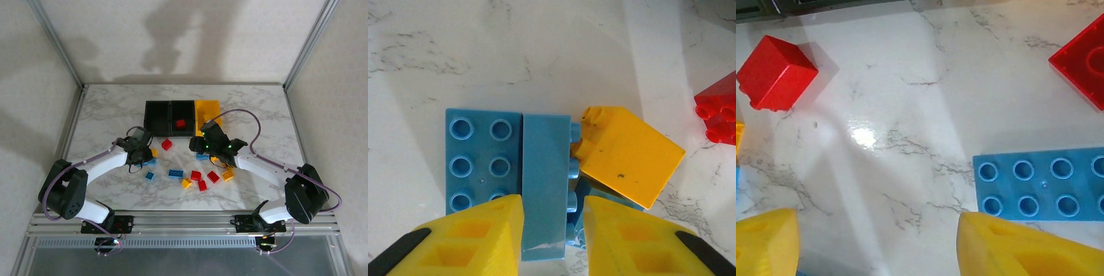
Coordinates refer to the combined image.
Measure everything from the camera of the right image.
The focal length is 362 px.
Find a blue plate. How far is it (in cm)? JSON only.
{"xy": [1053, 183], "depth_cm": 16.2}
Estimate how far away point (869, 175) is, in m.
0.226
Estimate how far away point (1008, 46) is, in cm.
19.7
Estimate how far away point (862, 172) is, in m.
0.229
